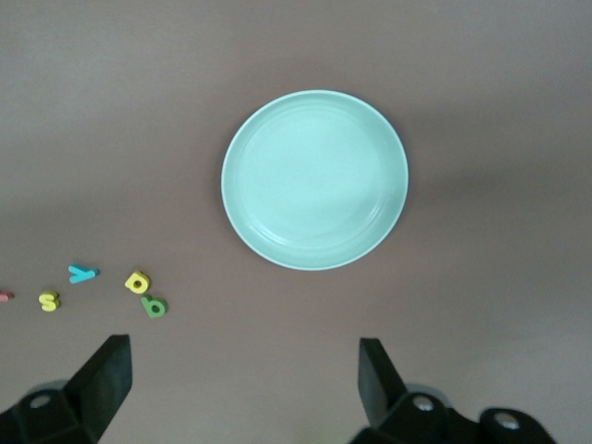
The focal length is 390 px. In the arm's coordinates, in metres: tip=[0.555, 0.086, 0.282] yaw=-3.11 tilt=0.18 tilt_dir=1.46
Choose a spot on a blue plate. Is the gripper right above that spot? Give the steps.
Blue plate: pixel (315, 168)
Where the gripper would land: (267, 185)
Error right in the image ≈ 0.053 m
Error up in the image ≈ 0.018 m
Image right, in the arm's axes = (cos(yaw), sin(yaw)) = (cos(-3.11), sin(-3.11)) = (-1.000, -0.032)
Image up, in the arm's axes = (-sin(yaw), cos(yaw)) = (0.032, -1.000)
Move = error right × image right + error up × image up = 0.053 × (-1.000, -0.032) + 0.018 × (0.032, -1.000) = (-0.052, -0.020) m
Goal = tip + move = (0.555, 0.086) + (-0.052, -0.020) = (0.503, 0.066) m
Length of the move = √((-0.052)² + (-0.020)²) = 0.056 m
Lined up (within 0.02 m)? 0.056 ≥ 0.02, so no
